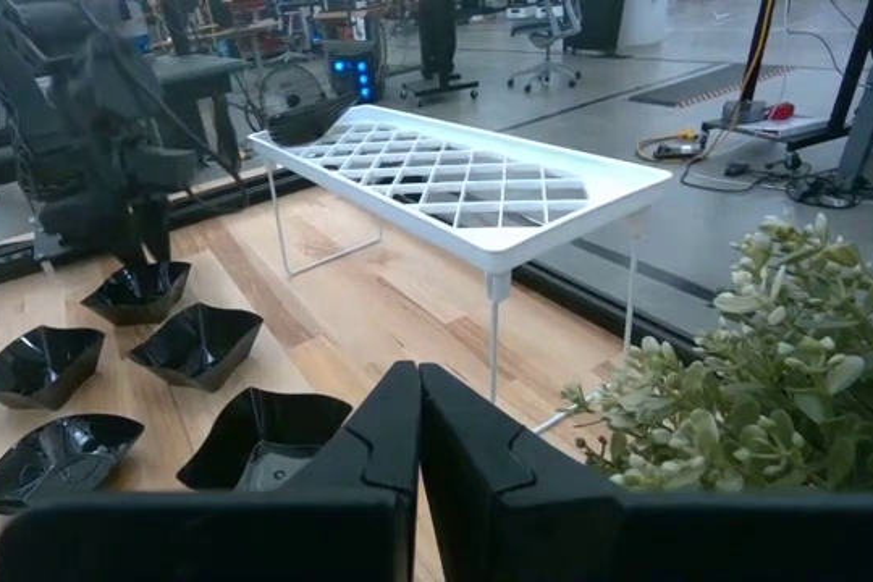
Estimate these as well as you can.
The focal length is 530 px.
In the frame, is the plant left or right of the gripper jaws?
right

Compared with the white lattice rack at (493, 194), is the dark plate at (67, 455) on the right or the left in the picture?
left

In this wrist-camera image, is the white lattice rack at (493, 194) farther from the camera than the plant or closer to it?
farther

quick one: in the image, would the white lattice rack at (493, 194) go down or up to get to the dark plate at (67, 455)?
down

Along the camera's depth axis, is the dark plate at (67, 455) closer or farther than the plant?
farther

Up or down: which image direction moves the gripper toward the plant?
down

